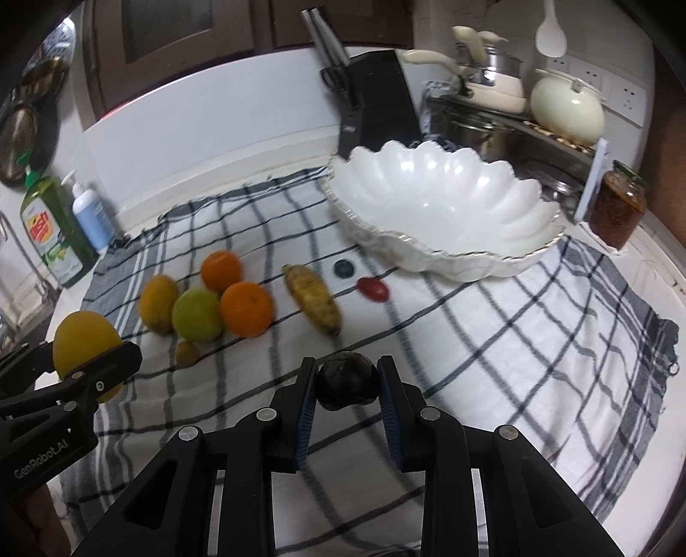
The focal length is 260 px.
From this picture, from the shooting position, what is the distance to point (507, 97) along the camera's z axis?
1.083 ft

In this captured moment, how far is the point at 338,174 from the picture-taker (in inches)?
11.84

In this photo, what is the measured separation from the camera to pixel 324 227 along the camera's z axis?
0.32 metres

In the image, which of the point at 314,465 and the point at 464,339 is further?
the point at 464,339

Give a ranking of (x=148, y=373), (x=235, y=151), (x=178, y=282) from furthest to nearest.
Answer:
(x=235, y=151)
(x=178, y=282)
(x=148, y=373)

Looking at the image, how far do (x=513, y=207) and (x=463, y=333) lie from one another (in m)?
0.22

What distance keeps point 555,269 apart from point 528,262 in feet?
0.39

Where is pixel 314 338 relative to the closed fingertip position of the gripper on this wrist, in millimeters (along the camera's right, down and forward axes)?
(-28, -1, 87)

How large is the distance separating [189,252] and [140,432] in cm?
24.3

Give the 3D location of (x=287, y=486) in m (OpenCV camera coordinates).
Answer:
(-0.040, 0.127, 0.138)

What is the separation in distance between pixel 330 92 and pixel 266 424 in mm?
576

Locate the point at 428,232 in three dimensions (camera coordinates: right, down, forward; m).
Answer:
(0.098, -0.074, 0.300)

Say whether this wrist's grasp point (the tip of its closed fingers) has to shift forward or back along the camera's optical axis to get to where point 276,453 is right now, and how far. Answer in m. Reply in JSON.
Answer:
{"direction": "back", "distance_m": 0.067}

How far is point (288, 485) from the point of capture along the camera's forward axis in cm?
13.9

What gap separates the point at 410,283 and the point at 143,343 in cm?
28.7

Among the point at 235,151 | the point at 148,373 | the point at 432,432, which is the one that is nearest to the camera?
the point at 432,432

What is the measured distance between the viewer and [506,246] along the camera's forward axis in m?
0.27

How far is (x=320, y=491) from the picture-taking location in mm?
136

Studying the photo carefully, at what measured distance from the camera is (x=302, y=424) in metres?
0.07

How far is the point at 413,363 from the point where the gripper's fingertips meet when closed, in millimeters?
86

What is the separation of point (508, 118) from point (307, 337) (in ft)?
1.67

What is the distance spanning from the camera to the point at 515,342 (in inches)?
7.78

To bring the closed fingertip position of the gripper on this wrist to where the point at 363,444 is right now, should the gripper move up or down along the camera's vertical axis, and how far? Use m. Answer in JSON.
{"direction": "down", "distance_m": 0.064}

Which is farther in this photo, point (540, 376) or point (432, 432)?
point (540, 376)

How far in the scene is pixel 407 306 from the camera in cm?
23.3

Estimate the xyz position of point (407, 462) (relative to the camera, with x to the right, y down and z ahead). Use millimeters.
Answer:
(17, 46, 61)
